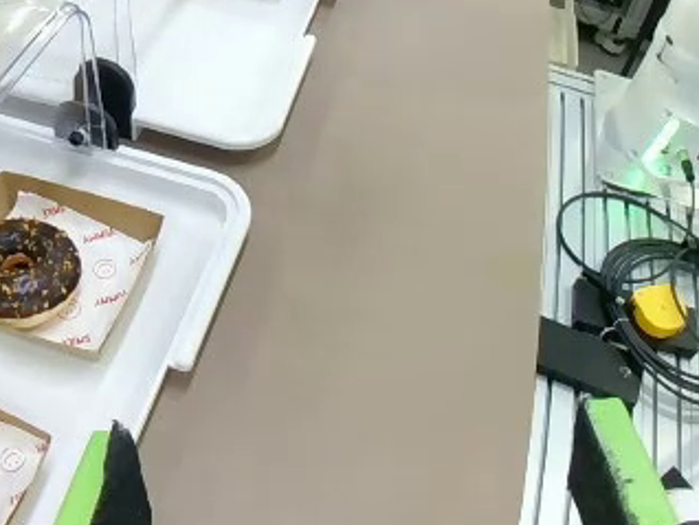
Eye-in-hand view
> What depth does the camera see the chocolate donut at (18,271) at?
Maybe 542mm.
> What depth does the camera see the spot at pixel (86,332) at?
Maybe 551mm.
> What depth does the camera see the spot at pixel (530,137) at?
Maybe 777mm.
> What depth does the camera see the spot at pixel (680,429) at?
Maybe 769mm.
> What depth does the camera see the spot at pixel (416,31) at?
Maybe 855mm.
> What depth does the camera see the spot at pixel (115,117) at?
Maybe 640mm.
